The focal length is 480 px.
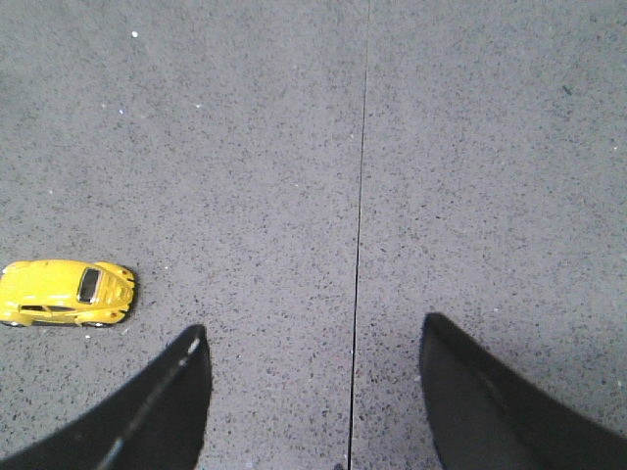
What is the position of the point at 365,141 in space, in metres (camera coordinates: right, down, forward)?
(0.047, -0.070, 0.408)

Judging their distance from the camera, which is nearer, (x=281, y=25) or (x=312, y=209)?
(x=312, y=209)

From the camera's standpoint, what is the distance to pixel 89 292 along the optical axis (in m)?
0.341

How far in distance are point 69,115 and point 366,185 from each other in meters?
0.297

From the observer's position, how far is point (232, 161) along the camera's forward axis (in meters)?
0.416

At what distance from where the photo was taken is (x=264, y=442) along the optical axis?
1.012ft

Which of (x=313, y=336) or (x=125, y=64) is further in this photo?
(x=125, y=64)

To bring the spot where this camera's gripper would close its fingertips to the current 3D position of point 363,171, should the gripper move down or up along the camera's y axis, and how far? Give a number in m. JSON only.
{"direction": "up", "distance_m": 0.074}

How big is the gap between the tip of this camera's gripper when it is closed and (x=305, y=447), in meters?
0.216

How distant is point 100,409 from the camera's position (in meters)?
0.078

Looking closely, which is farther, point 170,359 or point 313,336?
point 313,336

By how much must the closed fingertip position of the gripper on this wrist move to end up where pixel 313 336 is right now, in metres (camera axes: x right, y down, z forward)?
(0.000, 0.046, 0.219)

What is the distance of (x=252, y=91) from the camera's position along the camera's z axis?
1.478 ft

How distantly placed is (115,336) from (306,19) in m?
0.345

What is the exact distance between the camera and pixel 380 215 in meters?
0.373

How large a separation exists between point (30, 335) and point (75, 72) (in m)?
0.269

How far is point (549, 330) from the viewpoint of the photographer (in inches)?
12.51

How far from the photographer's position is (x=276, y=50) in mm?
471

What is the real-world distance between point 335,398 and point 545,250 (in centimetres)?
17.9

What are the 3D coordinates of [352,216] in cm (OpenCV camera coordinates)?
(3.3, -0.5, 37.6)

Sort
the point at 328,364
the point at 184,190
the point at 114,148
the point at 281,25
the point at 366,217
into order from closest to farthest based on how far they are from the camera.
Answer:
1. the point at 328,364
2. the point at 366,217
3. the point at 184,190
4. the point at 114,148
5. the point at 281,25

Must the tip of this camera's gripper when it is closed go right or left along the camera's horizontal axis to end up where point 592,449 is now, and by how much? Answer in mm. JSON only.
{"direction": "right", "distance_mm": 33}

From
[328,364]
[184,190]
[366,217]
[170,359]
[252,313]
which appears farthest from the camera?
[184,190]

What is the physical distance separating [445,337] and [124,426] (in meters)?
0.062

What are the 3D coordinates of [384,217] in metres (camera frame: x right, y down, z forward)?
(0.057, -0.005, 0.372)

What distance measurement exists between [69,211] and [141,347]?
0.145 meters

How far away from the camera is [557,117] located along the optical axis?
0.394 m
